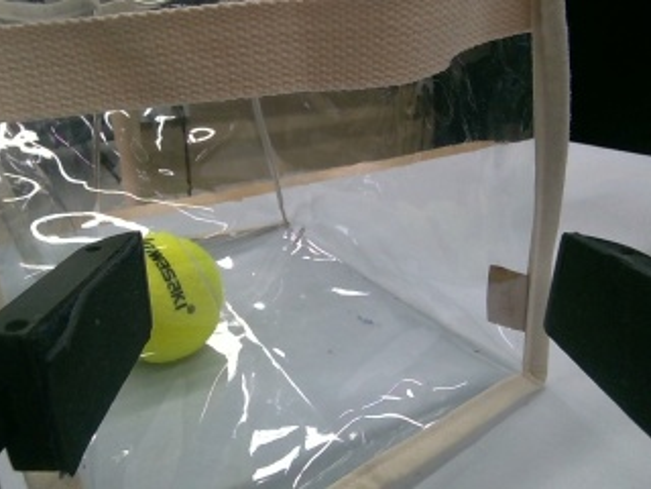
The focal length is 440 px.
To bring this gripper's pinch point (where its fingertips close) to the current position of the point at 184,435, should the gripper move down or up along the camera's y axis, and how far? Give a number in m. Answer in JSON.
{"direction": "down", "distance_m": 0.078}

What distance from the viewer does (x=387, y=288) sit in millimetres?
310

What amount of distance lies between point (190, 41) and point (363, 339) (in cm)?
18.9

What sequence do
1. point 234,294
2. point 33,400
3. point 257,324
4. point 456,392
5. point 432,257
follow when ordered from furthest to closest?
point 432,257 > point 234,294 > point 257,324 > point 456,392 > point 33,400

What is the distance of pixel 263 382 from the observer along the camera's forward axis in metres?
0.225

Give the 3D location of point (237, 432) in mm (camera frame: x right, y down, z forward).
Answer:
(-40, 85, 196)

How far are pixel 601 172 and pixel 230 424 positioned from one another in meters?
0.551

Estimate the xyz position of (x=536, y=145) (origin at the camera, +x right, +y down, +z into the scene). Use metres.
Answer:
(0.086, -0.040, 0.185)

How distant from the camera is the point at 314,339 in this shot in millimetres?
257

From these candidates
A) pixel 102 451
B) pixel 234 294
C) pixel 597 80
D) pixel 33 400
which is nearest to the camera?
pixel 33 400

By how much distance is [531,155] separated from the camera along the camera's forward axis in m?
0.199

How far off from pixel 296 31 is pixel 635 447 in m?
0.213

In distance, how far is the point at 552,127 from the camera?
178 mm

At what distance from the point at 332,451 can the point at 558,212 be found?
0.139m

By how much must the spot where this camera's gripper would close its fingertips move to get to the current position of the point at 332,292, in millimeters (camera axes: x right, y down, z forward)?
(1, 25, 189)

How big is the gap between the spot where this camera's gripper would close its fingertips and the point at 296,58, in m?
0.059

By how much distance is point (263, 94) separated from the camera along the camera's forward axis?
0.393ft

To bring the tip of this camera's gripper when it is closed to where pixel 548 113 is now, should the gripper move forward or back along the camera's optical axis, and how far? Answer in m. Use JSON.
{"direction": "forward", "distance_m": 0.062}

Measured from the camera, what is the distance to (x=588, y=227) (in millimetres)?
414

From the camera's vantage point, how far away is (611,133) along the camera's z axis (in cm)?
106.1

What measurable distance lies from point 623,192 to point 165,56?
529mm

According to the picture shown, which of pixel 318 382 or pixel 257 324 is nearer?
pixel 318 382

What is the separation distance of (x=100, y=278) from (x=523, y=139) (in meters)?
0.184

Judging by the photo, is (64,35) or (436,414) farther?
(436,414)

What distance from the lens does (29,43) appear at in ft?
0.355

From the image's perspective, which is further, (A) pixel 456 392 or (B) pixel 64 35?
(A) pixel 456 392

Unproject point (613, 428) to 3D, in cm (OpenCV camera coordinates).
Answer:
(12.7, 8.2, 20.2)
